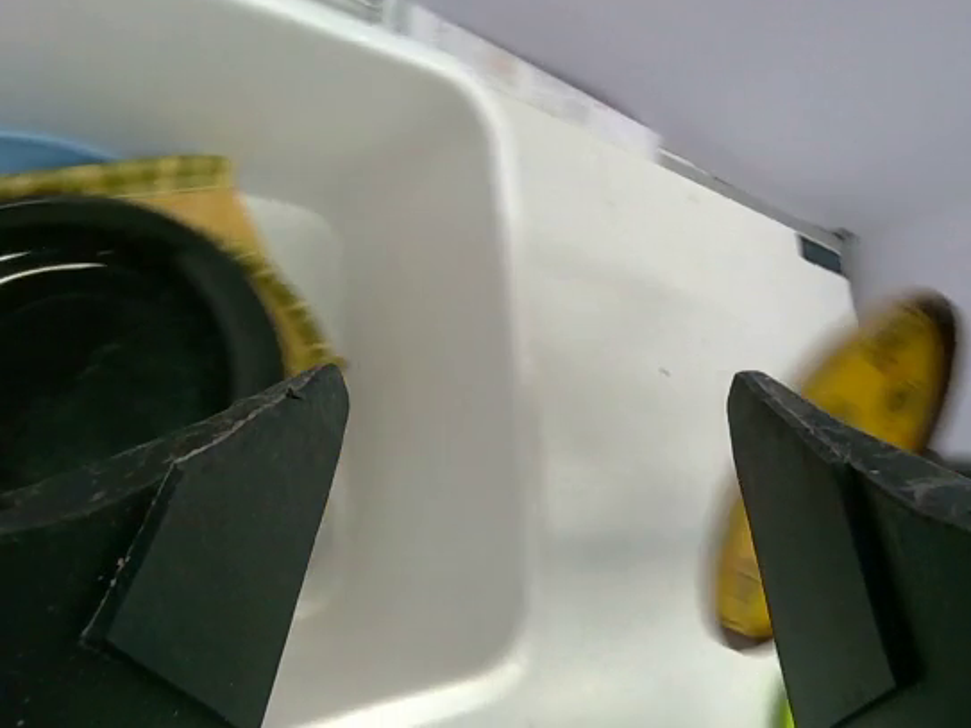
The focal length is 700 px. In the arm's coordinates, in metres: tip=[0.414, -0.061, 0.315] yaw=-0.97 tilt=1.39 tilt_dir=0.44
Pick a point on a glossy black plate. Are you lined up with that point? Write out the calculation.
Glossy black plate: pixel (136, 330)
Going straight down, the gripper lands at: (164, 527)
Gap right in the image ≈ -0.046 m
Gap up in the image ≈ 0.069 m
Image right, in the arm's axes = (cos(yaw), sin(yaw)) = (cos(-0.97), sin(-0.97)) = (0.565, -0.825)
Image up, in the arm's axes = (-sin(yaw), cos(yaw)) = (0.825, 0.565)
Move = gap right × image right + gap up × image up = -0.046 × (0.565, -0.825) + 0.069 × (0.825, 0.565) = (0.031, 0.077) m
Target = tip + move = (0.414, -0.061) + (0.031, 0.077) = (0.445, 0.016) m
Distance to move = √(0.031² + 0.077²) = 0.083 m
Lined up (within 0.02 m)? 0.083 ≥ 0.02, so no
